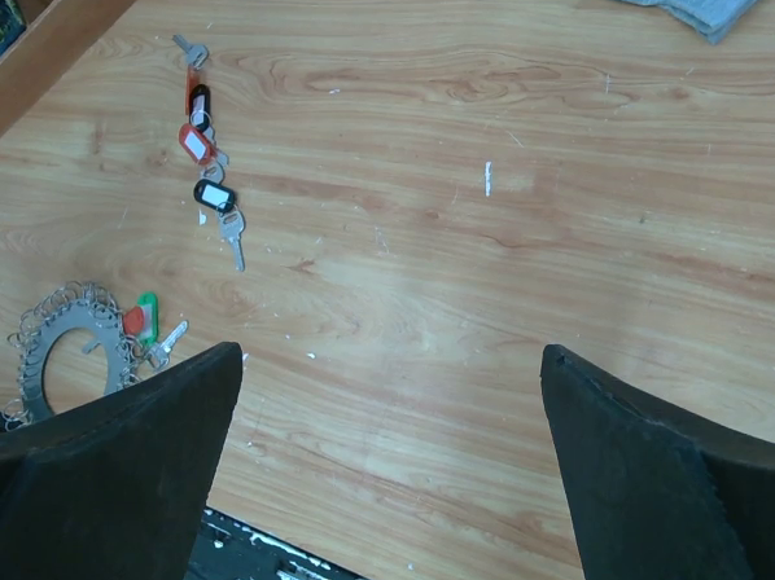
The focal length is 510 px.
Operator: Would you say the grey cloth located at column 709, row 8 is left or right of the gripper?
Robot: right
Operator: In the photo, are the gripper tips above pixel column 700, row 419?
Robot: yes
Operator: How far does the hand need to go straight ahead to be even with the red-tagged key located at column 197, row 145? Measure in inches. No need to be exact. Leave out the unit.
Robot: 12
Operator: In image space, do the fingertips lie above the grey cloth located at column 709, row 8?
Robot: no
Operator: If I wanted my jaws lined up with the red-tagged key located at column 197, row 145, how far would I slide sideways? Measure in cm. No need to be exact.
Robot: 19 to the left
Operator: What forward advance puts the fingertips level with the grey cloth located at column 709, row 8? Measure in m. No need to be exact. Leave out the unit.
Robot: 0.26
